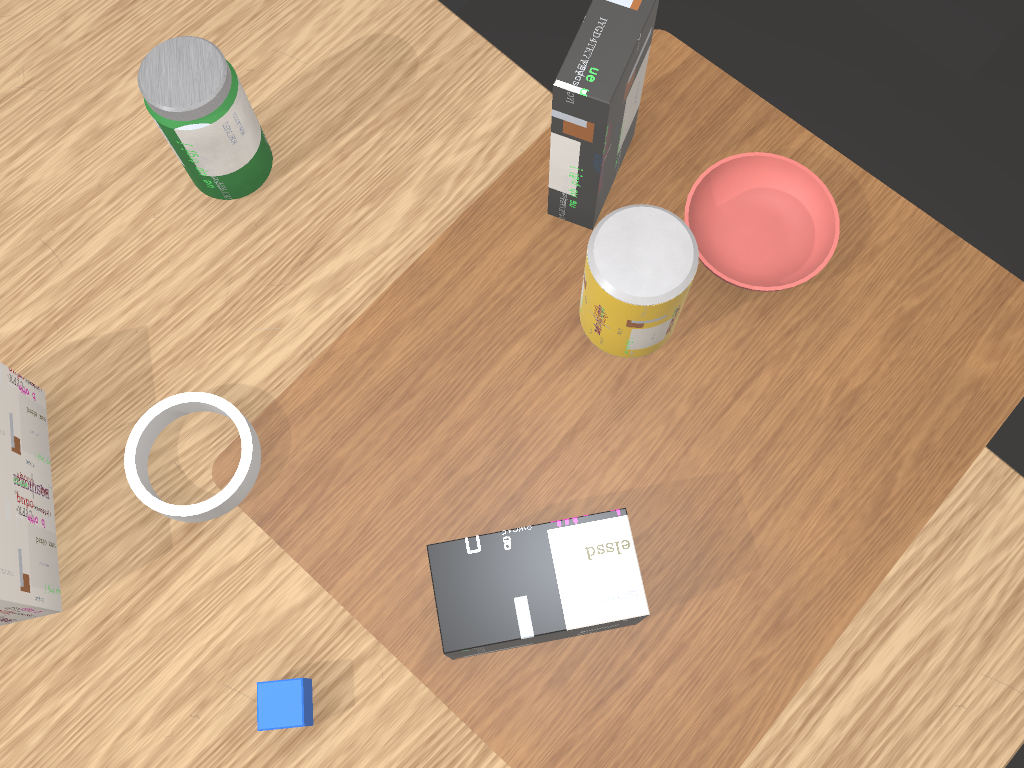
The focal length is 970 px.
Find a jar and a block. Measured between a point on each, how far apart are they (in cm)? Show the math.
Jar: at (205, 117), depth ≈ 68.1 cm
Block: at (284, 704), depth ≈ 63.3 cm
Offset in the image plane ≈ 40.0 cm
Depth offset = 68.1 − 63.3 = 4.8 cm
Straight-line distance = √(offset in the image plane² + depth offset²) = √(40.0² + 4.8²) = 40.3 cm
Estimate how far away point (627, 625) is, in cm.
66.4
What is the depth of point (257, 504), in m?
0.705
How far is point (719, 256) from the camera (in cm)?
75.5
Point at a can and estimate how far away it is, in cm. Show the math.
Location: (636, 279)
Opposite edges: (586, 261), (684, 300)
Size in pixels = √((684 − 586)² + (300 − 261)²) = 105 px
Real size ≈ 7.0 cm
Depth = focal length × real size ÷ size in pixels = 970 × 7.0 ÷ 105 = 64.7 cm
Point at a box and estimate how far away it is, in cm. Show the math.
Location: (536, 584)
Opposite edges: (436, 603), (638, 565)
Size in pixels = √((638 − 436)² + (603 − 565)²) = 206 px
Real size ≈ 12.8 cm
Depth = focal length × real size ÷ size in pixels = 970 × 12.8 ÷ 206 = 60.3 cm
